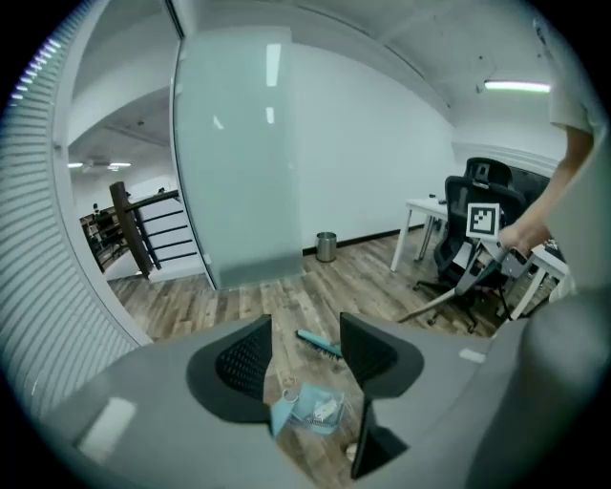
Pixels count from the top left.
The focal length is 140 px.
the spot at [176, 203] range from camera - 121.0 cm
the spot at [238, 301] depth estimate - 114.5 cm
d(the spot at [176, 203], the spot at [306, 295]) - 165.9 cm
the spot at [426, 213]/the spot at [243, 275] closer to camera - the spot at [426, 213]
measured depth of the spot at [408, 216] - 114.6 cm
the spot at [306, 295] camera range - 120.3 cm
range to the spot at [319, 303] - 112.1 cm
